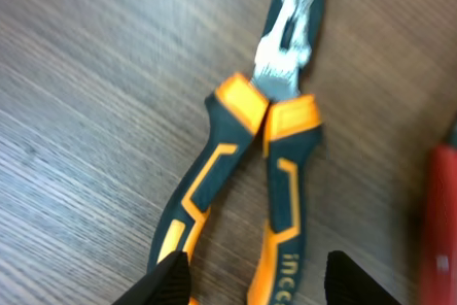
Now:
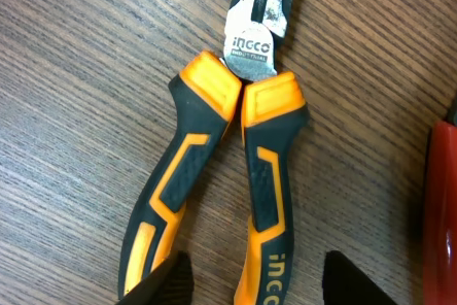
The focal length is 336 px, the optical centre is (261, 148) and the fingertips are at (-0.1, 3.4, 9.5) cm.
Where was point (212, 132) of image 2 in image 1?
[240, 143]
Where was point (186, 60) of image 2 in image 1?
[219, 80]
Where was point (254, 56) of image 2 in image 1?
[280, 80]
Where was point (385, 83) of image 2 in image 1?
[393, 108]
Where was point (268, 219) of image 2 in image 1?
[285, 222]
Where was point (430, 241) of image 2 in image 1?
[427, 252]
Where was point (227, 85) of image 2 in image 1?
[256, 103]
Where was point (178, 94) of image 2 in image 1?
[213, 109]
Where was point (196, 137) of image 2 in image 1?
[226, 147]
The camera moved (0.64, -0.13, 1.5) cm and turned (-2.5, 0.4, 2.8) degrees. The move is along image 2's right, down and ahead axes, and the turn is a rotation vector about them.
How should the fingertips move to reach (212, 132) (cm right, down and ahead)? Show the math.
In image 1: (240, 143)
Lens distortion: small
Corrected for the turn = (240, 143) rotated by (2.5, -0.4, -2.8) degrees = (237, 129)
Parallax in x = 237 - 212 = 25 px
Pixels from centre = 237 - 261 = -24 px
Depth = (focal length × move right - pixels from centre × move ahead) / parallax = (336 × 0.64 - (-24) × 1.5) / 25 = (215.04 - (-36)) / 25 = 251.04 / 25 = 10.0 cm
Right of the camera = (x - centre x) × depth / focal length = (212 - 261) × 10.0 / 336 = -1.5 cm
Down from the camera = (y - centre y) × depth / focal length = (132 - 148) × 10.0 / 336 = -0.5 cm
Offset = (right, down, depth) - fingertips = (-1.5, -0.5, 10.0) - (-0.1, 3.4, 9.5) = (-1.4, -3.9, 0.5) cm
Would closing now pinch that exact spot? no
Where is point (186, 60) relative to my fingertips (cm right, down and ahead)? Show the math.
In image 1: (219, 80)
Lens distortion: small
Corrected for the turn = (219, 80) rotated by (2.5, -0.4, -2.8) degrees = (213, 67)
Parallax in x = 213 - 186 = 27 px
Pixels from centre = 213 - 261 = -48 px
Depth = (focal length × move right - pixels from centre × move ahead) / parallax = (336 × 0.64 - (-48) × 1.5) / 27 = (215.04 - (-72)) / 27 = 287.04 / 27 = 10.6 cm
Right of the camera = (x - centre x) × depth / focal length = (186 - 261) × 10.6 / 336 = -2.4 cm
Down from the camera = (y - centre y) × depth / focal length = (60 - 148) × 10.6 / 336 = -2.8 cm
Offset = (right, down, depth) - fingertips = (-2.4, -2.8, 10.6) - (-0.1, 3.4, 9.5) = (-2.3, -6.2, 1.1) cm
Would closing now pinch that exact spot? no
